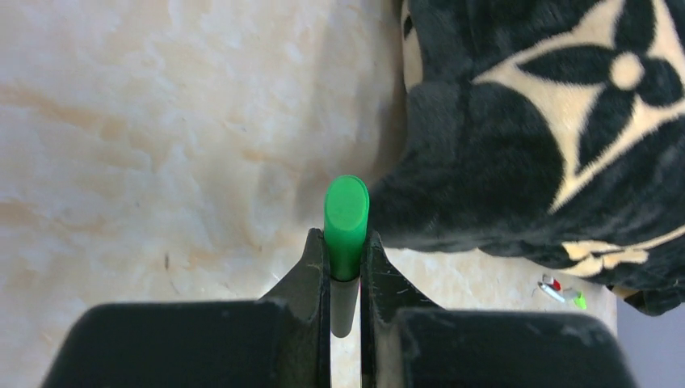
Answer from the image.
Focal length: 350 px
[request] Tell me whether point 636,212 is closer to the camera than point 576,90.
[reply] No.
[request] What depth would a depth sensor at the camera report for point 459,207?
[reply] 194 mm.
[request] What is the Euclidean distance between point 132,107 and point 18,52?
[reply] 48 mm.
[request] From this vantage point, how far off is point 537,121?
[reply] 194 mm.
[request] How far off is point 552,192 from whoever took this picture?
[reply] 195 mm.
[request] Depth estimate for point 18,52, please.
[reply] 158 mm.
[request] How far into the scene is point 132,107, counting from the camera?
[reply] 185 mm.
